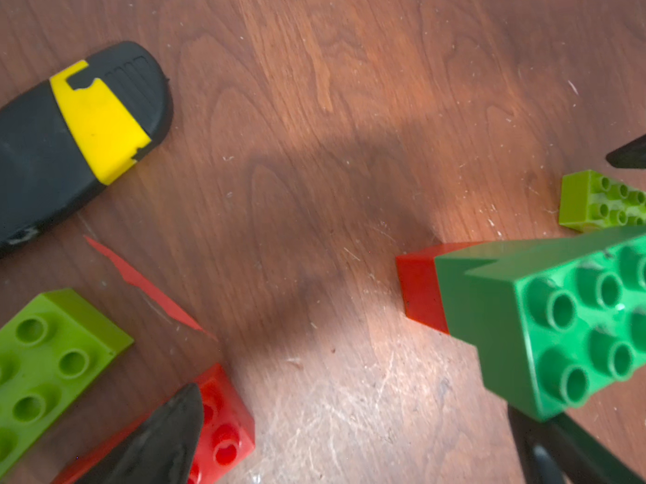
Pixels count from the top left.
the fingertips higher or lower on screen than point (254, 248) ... Lower
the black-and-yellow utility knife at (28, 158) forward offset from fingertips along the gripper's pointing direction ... 4.5 cm
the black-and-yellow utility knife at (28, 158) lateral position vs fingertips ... Left 11.7 cm
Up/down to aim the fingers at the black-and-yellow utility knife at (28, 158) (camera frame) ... Up
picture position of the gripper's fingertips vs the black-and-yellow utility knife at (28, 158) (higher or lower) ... Lower
